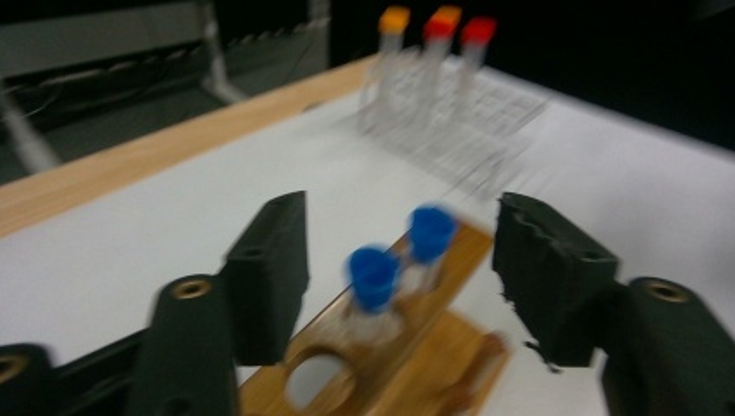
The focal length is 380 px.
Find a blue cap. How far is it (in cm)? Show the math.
Position in the image: (373, 264)
Edge pixels: (373, 247), (373, 312)
Size in the image = 312 - 247 = 65 px
Actual size ≈ 2.0 cm
Distance = focal length * actual size / size in the image = 380 * 2.0 / 65 = 11.7 cm
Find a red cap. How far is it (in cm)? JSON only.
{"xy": [479, 32], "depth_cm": 30.3}
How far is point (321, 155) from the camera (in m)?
0.37
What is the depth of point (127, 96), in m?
1.67
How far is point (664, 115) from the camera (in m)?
0.68
